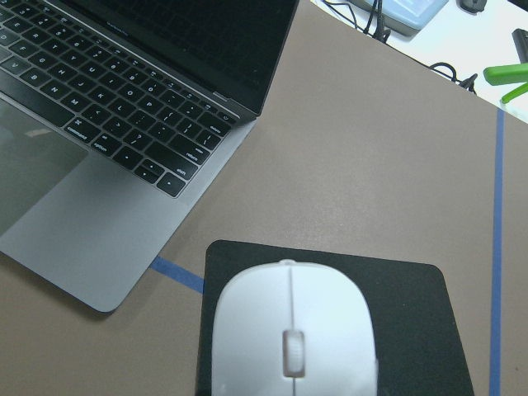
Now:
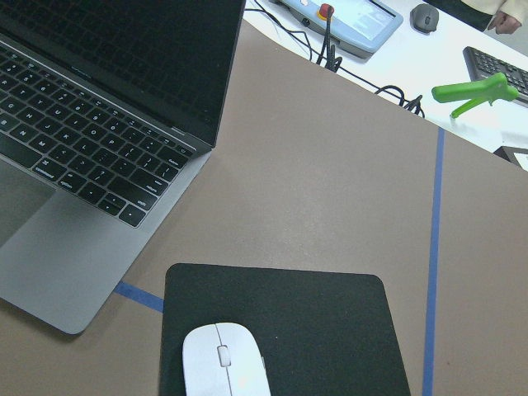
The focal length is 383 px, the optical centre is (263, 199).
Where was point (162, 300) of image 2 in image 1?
[202, 280]
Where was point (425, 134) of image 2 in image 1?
[483, 115]
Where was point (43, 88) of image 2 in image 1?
[76, 44]
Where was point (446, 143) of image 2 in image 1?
[506, 125]
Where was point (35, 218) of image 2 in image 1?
[66, 181]
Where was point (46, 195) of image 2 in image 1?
[78, 157]
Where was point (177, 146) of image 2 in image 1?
[219, 112]
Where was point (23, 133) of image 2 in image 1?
[55, 89]
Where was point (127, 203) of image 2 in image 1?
[165, 171]
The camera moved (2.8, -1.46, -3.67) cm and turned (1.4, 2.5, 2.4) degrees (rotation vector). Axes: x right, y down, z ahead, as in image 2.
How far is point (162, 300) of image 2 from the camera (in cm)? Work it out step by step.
In image 1: (202, 280)
Lens distortion: small
With the camera's turn undone = (202, 280) rotated by (-1.4, -2.5, -2.4) degrees = (188, 293)
Parallax in x = 188 - 162 = 26 px
Pixels from centre = 188 - 263 = -75 px
Depth = (focal length * move right - pixels from centre * move ahead) / parallax = (383 * 2.8 - (-75) * (-3.67)) / 26 = (1072.4 - 275.25) / 26 = 797.15 / 26 = 30.7 cm
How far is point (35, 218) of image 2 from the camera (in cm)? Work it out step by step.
In image 1: (66, 181)
Lens distortion: small
With the camera's turn undone = (66, 181) rotated by (-1.4, -2.5, -2.4) degrees = (44, 199)
Parallax in y = 199 - 218 = -19 px
Pixels from centre = 199 - 199 = 0 px
Depth = (focal length * move down - pixels from centre * move ahead) / parallax = (383 * (-1.46) - 0 * (-3.67)) / (-19) = (-559.18 - 0) / (-19) = -559.18 / (-19) = 29.4 cm
